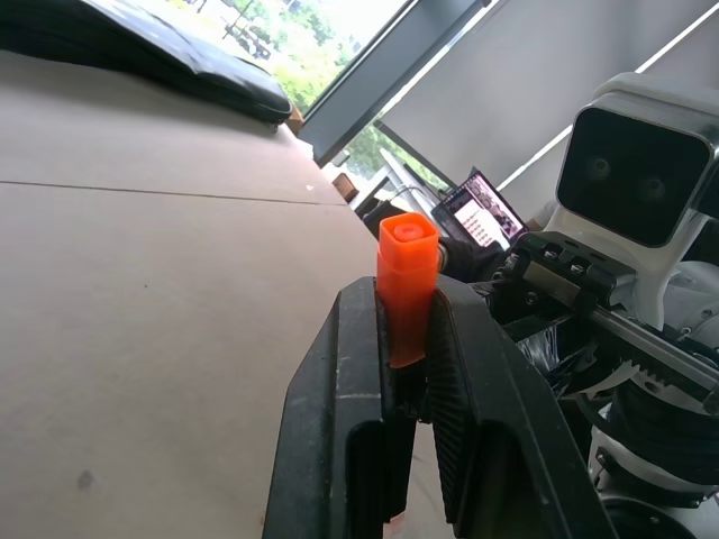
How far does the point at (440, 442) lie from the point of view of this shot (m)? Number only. 0.070
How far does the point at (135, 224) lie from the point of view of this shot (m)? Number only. 0.258
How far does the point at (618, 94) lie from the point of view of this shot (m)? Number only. 0.142
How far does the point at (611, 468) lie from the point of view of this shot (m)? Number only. 0.259
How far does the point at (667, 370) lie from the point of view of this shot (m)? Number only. 0.127
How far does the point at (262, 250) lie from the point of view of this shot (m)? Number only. 0.345
